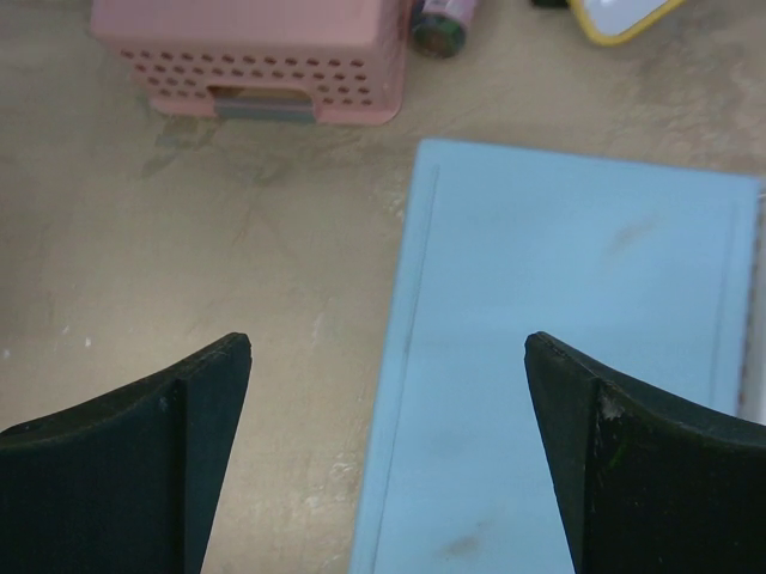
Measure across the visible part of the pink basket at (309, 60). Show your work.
True span ≈ 19.6 cm
Edge pixels: (127, 62), (403, 62)
Apparent span = 403 - 127 = 276 px
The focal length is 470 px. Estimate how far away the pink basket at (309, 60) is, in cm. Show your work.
Depth = focal length × true span / apparent span = 470 × 19.6 / 276 = 33.4 cm
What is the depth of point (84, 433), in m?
0.073
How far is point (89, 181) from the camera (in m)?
0.383
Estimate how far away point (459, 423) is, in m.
0.257
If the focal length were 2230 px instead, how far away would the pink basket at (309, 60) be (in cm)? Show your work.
Depth = focal length × true span / apparent span = 2230 × 19.6 / 276 = 158.4 cm
